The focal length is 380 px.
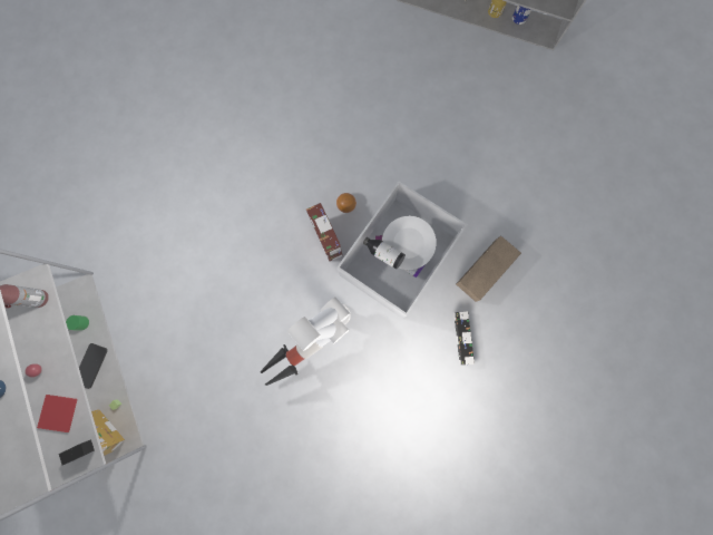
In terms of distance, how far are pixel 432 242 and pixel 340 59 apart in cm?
96.2

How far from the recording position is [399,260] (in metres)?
1.347

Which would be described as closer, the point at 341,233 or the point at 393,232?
the point at 393,232

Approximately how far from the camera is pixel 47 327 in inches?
50.65

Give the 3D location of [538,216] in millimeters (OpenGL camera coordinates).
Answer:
(745, 207, -1560)

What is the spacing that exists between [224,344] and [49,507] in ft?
2.752

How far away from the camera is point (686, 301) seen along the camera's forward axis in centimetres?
148.6

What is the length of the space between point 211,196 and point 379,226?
71.8cm

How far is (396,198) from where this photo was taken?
157.2 cm

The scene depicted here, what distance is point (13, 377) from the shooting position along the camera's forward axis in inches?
41.20

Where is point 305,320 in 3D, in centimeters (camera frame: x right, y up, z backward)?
(-15.4, -16.1, -116.1)

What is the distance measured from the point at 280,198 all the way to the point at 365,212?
36.4 cm

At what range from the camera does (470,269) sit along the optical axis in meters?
1.464

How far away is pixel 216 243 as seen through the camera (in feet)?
5.130

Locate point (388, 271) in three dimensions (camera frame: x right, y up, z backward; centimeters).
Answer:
(12.7, -1.6, -152.6)

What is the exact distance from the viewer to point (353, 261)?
1.536 m

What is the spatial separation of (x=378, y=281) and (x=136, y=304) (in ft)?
3.183

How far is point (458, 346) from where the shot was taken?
1454 mm

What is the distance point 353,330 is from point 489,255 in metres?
0.600

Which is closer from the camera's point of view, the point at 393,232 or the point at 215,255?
the point at 393,232
